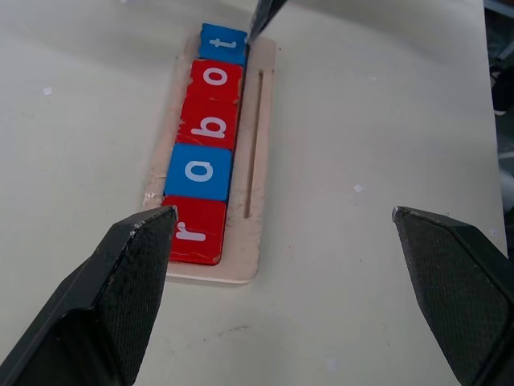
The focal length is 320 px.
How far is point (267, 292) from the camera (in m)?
0.145
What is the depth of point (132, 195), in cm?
15.7
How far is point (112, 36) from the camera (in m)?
0.200
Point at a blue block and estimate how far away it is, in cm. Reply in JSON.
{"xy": [198, 172], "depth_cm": 15.6}
